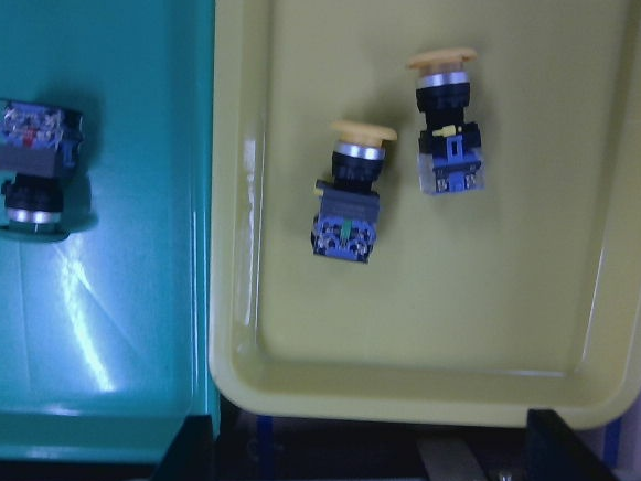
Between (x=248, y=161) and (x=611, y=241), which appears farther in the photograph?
(x=611, y=241)

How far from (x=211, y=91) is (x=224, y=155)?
3.5cm

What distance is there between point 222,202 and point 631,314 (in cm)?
25.4

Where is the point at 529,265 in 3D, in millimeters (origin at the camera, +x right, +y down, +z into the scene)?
(133, 16, 324)

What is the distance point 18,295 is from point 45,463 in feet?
0.37

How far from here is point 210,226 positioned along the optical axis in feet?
0.96

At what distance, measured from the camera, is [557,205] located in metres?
0.32

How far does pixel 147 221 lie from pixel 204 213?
47mm

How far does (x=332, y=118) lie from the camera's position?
0.30 metres

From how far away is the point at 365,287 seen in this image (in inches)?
12.85

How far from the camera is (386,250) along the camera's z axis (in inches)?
12.68

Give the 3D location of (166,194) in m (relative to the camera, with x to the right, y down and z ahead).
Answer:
(-0.094, -0.028, 0.312)

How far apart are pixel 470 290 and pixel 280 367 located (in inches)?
5.17

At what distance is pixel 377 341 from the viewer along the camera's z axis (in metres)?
0.33

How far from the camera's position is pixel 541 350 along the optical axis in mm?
336

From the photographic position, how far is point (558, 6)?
29.3 centimetres

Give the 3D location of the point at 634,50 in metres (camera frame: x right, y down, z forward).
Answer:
(0.184, -0.112, 0.296)

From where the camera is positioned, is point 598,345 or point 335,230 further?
point 598,345

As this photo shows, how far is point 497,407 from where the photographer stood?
12.36 inches

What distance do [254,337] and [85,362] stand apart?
0.11 meters

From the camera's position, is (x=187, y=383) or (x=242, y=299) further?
(x=187, y=383)
